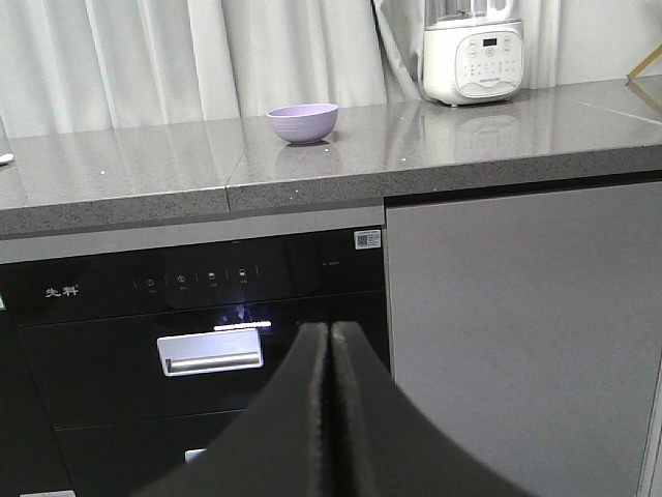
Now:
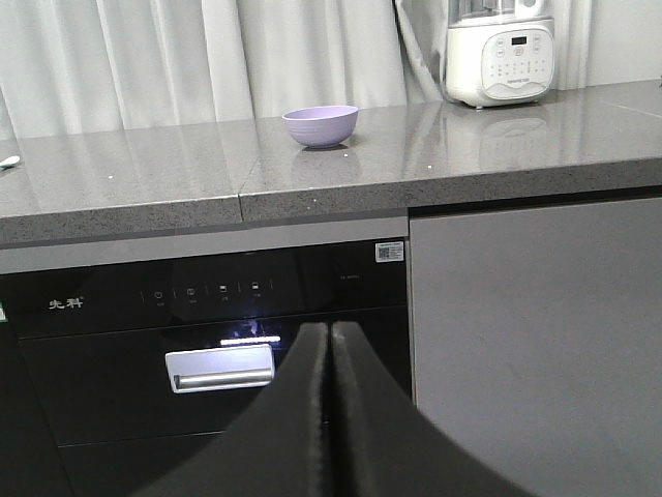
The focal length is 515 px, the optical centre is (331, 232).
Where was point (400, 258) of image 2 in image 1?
[378, 245]
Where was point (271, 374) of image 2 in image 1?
[258, 357]
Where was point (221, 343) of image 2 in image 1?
[212, 328]
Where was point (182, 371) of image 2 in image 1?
[173, 355]
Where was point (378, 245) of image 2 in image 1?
[356, 233]
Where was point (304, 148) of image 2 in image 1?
[288, 144]
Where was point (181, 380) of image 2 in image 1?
[172, 364]
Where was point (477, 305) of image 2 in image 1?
[450, 289]
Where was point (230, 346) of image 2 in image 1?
[219, 331]
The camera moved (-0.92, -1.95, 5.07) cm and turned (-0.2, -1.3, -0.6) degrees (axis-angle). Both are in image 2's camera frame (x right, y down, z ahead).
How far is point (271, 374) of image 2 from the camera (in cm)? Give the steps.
Match in image 1: (258, 357)
Lens distortion: small
Without the rotation = (258, 357) rotated by (0.2, 1.3, 0.6) degrees = (269, 354)
Shift in y = 354 - 374 = -20 px
Pixels from centre = 354 - 232 = 122 px
Depth = (focal length * move down - pixels from centre * move ahead) / shift = (515 * (-1.95) - 122 * 5.07) / (-20) = (-1004.25 - 618.54) / (-20) = -1622.79 / (-20) = 81.1 cm
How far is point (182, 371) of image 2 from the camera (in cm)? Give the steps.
Match in image 1: (173, 355)
Lens distortion: small
Without the rotation = (173, 355) rotated by (0.2, 1.3, 0.6) degrees = (185, 351)
Shift in y = 351 - 371 = -20 px
Pixels from centre = 351 - 232 = 119 px
Depth = (focal length * move down - pixels from centre * move ahead) / shift = (515 * (-1.95) - 119 * 5.07) / (-20) = (-1004.25 - 603.33) / (-20) = -1607.58 / (-20) = 80.4 cm
